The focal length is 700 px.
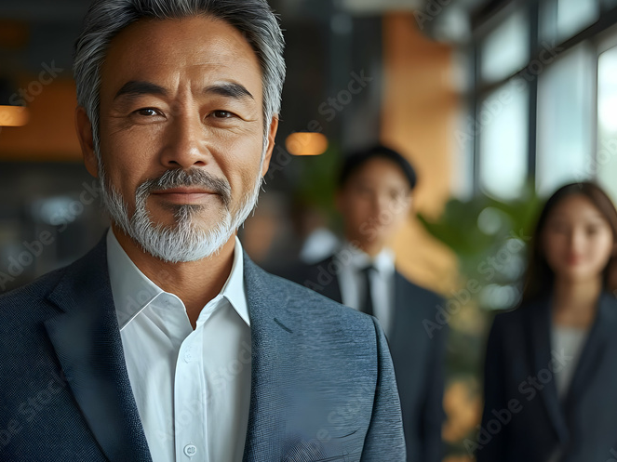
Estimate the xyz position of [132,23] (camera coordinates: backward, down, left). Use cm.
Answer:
(-134, -41, 34)

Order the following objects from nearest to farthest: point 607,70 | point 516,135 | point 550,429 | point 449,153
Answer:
point 550,429 < point 607,70 < point 516,135 < point 449,153

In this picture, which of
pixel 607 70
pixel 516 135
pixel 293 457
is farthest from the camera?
pixel 516 135

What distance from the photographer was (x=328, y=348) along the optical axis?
1456 mm

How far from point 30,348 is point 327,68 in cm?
542

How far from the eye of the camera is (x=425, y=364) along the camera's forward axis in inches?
137

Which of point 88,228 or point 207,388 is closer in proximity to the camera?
point 207,388

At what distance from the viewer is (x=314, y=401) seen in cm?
137

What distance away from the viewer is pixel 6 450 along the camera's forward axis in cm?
119

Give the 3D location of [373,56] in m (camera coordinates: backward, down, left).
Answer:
(-6.28, -1.56, -0.58)

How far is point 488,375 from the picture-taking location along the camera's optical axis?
3376 millimetres

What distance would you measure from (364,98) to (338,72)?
0.33 m

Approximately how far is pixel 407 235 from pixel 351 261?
3020mm

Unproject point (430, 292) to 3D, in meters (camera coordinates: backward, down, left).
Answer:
(-3.70, 0.32, -0.63)

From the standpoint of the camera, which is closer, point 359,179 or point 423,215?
point 359,179

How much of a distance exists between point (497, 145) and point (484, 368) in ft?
9.41

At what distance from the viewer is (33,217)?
6.72m

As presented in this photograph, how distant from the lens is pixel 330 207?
5836mm

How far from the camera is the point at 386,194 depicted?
3603 mm

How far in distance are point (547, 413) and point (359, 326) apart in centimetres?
200

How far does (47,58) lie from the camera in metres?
6.23

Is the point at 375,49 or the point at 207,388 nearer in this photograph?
the point at 207,388

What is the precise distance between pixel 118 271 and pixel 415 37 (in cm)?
546
